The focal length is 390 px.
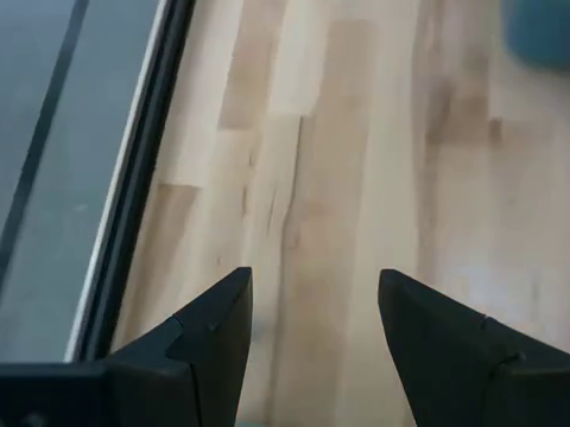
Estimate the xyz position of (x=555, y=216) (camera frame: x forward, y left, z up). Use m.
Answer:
(0.254, -0.179, -0.002)

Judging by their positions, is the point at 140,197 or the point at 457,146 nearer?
the point at 457,146

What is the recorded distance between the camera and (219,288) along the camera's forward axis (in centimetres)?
9.0

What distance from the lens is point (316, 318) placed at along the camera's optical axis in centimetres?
27.4

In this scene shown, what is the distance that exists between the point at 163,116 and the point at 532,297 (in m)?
0.320

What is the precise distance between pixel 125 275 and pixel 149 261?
2.3 centimetres

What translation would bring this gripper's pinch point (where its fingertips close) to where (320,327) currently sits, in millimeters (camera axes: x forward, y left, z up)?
(163, -15, -61)

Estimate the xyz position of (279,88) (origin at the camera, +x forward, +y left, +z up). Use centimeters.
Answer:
(32.6, 0.5, 10.6)

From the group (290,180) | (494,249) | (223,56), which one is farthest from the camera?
(223,56)

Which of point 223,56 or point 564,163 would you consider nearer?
point 564,163

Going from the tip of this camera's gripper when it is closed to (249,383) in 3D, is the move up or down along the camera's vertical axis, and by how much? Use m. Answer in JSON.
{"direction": "down", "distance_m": 0.102}

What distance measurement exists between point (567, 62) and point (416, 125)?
0.112m

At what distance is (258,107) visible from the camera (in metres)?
0.326

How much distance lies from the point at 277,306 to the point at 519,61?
10.06 inches

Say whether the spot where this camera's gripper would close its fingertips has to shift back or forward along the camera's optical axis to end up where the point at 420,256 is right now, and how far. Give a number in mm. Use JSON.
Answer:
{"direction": "forward", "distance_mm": 159}

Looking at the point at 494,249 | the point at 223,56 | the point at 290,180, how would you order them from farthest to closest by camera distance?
the point at 223,56 > the point at 290,180 > the point at 494,249

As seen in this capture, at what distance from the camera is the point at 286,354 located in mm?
273

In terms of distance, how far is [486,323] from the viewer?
0.072 m

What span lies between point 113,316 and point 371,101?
0.267 meters

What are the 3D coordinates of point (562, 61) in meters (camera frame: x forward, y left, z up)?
(0.275, -0.198, 0.109)

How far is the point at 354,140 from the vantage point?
0.300m

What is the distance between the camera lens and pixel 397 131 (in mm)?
294

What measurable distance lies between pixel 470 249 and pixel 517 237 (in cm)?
3.0

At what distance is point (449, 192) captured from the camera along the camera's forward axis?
27.4cm

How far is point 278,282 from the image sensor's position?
0.287 m

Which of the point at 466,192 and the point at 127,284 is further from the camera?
the point at 127,284

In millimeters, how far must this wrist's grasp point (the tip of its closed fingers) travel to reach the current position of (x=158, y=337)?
54
